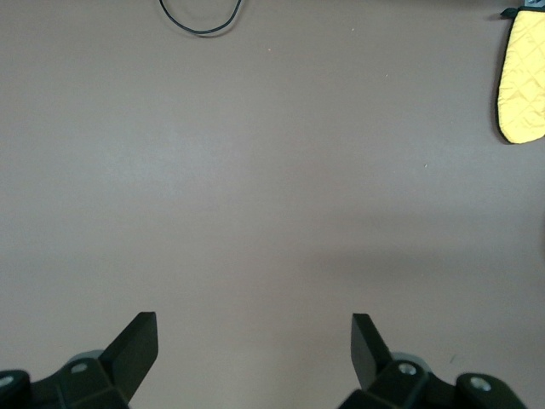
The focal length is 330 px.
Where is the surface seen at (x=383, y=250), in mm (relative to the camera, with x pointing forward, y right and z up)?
(625, 206, -81)

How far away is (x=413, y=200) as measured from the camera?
2.032 feet

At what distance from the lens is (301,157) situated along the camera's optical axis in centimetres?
61.5

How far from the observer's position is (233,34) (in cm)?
60.5

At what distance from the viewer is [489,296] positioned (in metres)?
0.63

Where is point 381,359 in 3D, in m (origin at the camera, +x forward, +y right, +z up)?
(0.113, 0.037, -0.052)

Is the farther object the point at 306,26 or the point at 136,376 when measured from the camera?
the point at 306,26

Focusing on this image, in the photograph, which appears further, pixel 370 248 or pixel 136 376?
pixel 370 248

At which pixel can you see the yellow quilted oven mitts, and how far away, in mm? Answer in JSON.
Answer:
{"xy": [521, 78], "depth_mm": 589}

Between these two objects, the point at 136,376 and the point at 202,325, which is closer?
the point at 136,376

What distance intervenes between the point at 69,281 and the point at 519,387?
2.953ft

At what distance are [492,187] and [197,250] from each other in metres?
0.57

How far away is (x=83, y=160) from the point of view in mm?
622

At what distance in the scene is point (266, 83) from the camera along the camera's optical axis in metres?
0.61

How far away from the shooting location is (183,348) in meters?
0.64

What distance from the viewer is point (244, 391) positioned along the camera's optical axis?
2.121 ft

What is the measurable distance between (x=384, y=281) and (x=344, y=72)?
1.313ft

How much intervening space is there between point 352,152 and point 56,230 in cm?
58.3
